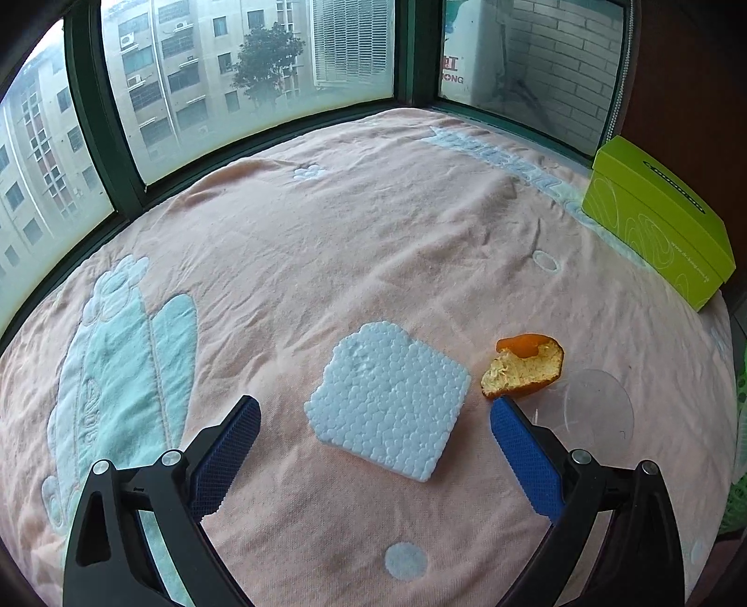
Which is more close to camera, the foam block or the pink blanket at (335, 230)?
the foam block
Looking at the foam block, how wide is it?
about 61 mm
